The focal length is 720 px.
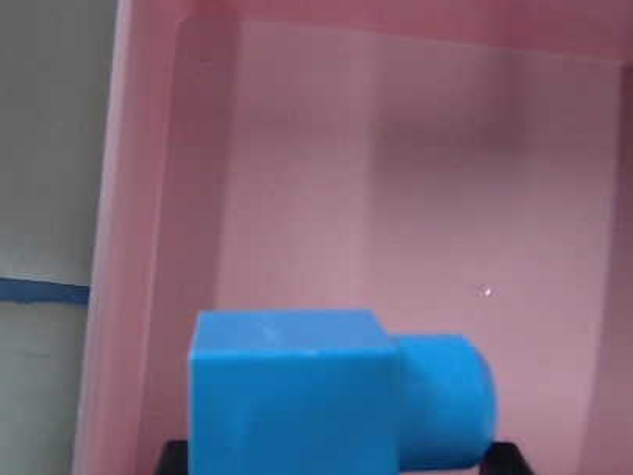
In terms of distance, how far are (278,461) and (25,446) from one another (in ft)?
0.693

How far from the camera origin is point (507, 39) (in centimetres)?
30.4

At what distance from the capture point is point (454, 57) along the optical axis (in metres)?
0.313

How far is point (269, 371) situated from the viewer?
0.132 m

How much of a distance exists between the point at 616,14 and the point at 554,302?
0.425 feet

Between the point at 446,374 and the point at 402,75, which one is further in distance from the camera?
the point at 402,75

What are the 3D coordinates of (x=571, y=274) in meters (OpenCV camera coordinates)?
(0.114, 0.016, 0.329)

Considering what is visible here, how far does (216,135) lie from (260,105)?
0.022 metres

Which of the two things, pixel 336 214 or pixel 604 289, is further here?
pixel 604 289

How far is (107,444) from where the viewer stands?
23.8 centimetres

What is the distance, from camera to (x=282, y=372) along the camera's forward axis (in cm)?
13.2

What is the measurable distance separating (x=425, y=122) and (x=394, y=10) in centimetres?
5.8

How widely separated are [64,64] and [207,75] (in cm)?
5.9

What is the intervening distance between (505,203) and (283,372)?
0.213 meters

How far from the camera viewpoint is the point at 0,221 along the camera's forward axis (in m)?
0.295

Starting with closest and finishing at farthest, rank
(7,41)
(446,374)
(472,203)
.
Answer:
1. (446,374)
2. (7,41)
3. (472,203)

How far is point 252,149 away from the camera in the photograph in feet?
0.991

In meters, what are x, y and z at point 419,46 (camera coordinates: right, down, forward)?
(0.044, -0.083, 0.310)

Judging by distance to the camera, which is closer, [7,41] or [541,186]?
[7,41]

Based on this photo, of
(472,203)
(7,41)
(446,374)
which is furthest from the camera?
(472,203)

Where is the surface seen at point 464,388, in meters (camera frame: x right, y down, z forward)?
(0.030, 0.030, 0.147)

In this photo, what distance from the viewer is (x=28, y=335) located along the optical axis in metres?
0.300

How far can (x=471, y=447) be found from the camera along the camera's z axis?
0.481 feet
